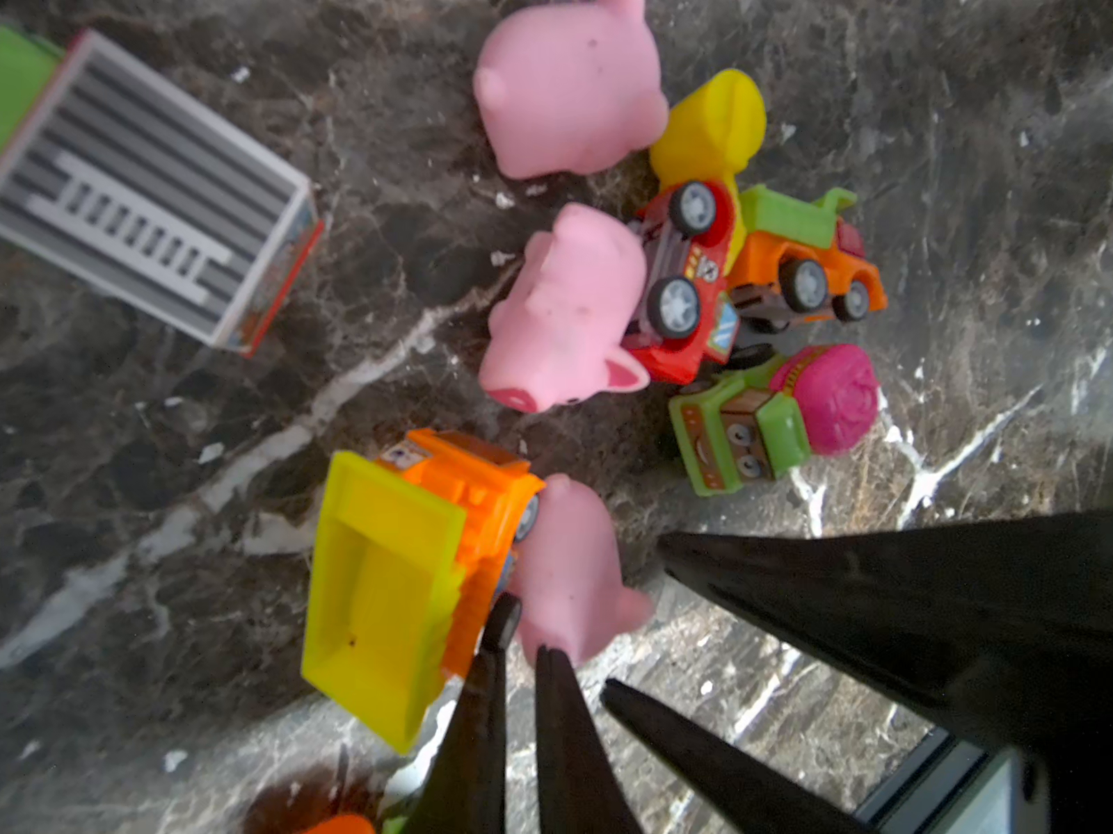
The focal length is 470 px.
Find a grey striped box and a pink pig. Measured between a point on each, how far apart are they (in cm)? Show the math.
Grey striped box: at (126, 183), depth ≈ 5.9 cm
Pink pig: at (567, 82), depth ≈ 9.5 cm
Gap across the image ≈ 6.9 cm
Depth gap = 9.5 - 5.9 = 3.6 cm
Straight-line distance = √(gap across the image² + depth gap²) = √(6.9² + 3.6²) = 7.8 cm
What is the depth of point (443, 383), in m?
0.115
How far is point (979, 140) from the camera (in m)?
0.194
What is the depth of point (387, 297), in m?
0.108
